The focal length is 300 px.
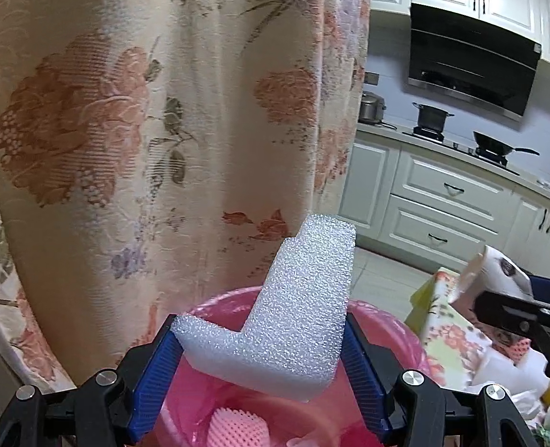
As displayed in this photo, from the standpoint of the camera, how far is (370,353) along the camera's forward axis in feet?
0.285

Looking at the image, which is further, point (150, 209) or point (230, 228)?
point (230, 228)

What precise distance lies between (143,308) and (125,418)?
150mm

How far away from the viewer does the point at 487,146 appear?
4.831 ft

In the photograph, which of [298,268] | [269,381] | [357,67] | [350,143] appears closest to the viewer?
[269,381]

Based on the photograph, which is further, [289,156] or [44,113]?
[289,156]

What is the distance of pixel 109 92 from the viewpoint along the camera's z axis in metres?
0.124

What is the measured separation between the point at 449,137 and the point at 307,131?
2003 millimetres

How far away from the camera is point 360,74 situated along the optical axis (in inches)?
21.37

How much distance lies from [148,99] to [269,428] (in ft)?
1.297

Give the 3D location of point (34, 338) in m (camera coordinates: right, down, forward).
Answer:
(-0.129, 0.059, 0.110)

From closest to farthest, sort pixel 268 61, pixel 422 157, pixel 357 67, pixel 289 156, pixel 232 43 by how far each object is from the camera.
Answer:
pixel 232 43
pixel 268 61
pixel 289 156
pixel 357 67
pixel 422 157

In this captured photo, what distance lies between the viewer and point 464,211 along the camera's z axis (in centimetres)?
147.4

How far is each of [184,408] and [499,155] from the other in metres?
2.024

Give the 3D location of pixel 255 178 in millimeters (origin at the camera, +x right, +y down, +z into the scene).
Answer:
(-21, -49, 320)

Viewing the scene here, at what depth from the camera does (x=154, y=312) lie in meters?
0.236

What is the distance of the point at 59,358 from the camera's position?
14.0 cm

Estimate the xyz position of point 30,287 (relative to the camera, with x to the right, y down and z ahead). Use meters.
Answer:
(-0.140, 0.033, 0.123)

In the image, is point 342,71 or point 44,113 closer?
point 44,113

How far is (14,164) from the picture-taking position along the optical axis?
105 mm

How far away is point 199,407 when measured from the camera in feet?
1.012

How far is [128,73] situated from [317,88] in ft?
0.755

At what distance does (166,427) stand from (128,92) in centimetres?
21.2
